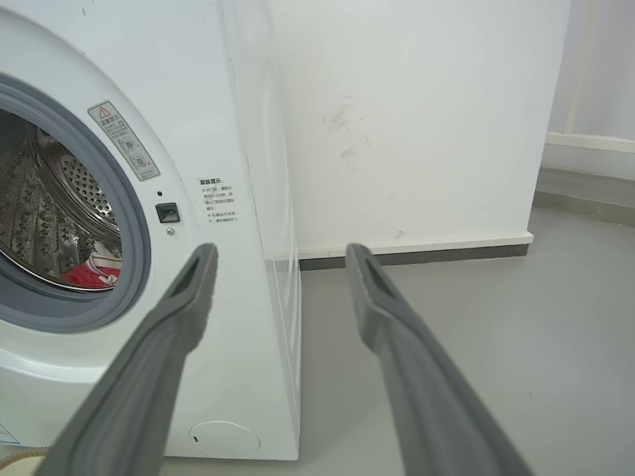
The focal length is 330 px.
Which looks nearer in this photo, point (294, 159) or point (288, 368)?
point (288, 368)

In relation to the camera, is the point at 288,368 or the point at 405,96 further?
the point at 405,96

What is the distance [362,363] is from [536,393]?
0.330m

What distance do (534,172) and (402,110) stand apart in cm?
39.5

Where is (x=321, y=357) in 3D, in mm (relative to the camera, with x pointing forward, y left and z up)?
(769, -9, -278)

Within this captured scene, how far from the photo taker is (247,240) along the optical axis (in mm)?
334

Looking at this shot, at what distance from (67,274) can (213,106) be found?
0.509 metres

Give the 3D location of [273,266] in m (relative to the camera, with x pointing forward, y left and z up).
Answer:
(0.413, 0.056, -0.036)

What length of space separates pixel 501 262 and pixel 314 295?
1.869ft

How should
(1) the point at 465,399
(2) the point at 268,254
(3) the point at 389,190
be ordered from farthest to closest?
(3) the point at 389,190
(2) the point at 268,254
(1) the point at 465,399

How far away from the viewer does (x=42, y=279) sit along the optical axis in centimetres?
48.2

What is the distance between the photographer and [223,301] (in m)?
0.370

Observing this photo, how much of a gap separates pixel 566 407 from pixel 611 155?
1.143 metres

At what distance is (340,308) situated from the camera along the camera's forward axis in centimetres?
91.5

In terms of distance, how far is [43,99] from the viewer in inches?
10.80

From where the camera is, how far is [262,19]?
466 millimetres

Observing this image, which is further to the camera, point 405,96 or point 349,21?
point 405,96

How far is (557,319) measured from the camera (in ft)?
2.724

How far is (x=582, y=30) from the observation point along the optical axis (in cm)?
119.9

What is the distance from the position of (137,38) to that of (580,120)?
160.3cm

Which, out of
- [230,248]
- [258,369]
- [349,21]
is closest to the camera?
[230,248]

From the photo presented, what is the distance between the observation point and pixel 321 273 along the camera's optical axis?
3.488 feet

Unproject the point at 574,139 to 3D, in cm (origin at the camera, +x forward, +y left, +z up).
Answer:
(135.5, -99.2, 38.4)
